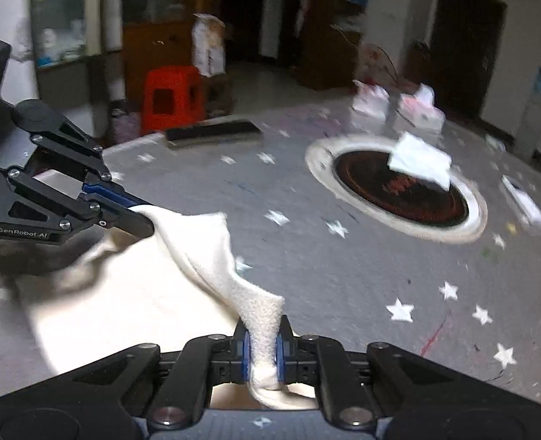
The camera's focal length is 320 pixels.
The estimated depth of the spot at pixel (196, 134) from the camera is fifty-one centimetres.
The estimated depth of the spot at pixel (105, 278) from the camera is twenty-five centimetres.
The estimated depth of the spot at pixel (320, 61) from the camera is three hundred fifty-three centimetres.
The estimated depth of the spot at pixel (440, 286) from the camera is thirty centimetres.
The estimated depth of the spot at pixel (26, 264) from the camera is twenty-six centimetres.
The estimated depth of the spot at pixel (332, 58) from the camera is three hundred fifty-eight centimetres.
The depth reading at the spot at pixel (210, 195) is thirty-eight centimetres.
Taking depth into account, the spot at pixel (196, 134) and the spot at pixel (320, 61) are three hundred sixty centimetres apart.
